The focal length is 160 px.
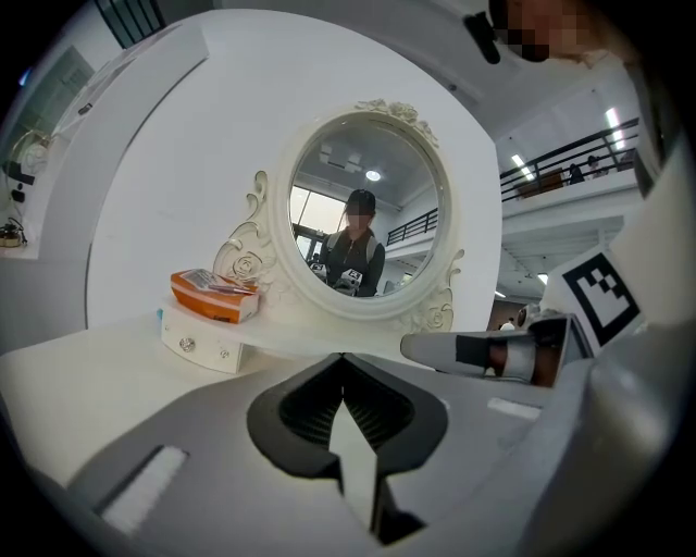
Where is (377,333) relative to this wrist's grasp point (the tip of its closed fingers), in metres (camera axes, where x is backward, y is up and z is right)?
(-0.292, -0.093, 0.081)

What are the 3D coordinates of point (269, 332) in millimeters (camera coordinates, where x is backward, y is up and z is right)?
(-274, -101, -134)

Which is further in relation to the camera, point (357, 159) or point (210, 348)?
point (357, 159)

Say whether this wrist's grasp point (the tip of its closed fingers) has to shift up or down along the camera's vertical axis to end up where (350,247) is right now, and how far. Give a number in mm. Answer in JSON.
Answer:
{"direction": "up", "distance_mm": 128}

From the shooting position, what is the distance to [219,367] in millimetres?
222

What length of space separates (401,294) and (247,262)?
371mm

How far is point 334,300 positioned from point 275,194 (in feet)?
0.914

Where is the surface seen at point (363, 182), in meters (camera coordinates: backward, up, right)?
(-0.424, 0.266, 0.058)

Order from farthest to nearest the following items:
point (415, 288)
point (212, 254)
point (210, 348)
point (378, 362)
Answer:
point (415, 288)
point (212, 254)
point (210, 348)
point (378, 362)

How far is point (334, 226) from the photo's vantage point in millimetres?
408

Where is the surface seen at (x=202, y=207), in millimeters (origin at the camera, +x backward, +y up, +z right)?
(-317, 173, -349)

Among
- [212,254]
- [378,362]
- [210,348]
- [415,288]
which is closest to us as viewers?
[378,362]

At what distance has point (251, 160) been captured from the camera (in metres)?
0.331

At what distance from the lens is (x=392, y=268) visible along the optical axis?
0.437m

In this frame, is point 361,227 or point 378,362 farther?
point 361,227

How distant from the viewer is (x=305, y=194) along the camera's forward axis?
0.385 metres

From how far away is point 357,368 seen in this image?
87 millimetres

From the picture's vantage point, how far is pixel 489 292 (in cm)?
54.0

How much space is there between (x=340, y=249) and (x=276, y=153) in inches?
11.59

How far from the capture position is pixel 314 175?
15.37 inches

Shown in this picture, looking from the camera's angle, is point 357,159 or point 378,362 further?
point 357,159

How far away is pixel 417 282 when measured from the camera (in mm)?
422

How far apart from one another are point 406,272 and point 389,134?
45.9cm

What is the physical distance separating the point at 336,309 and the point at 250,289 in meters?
0.188

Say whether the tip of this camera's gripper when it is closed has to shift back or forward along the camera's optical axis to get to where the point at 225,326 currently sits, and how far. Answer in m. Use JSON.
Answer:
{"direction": "forward", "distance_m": 0.119}

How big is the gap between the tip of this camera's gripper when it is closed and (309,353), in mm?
172

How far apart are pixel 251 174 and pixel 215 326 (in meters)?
0.348
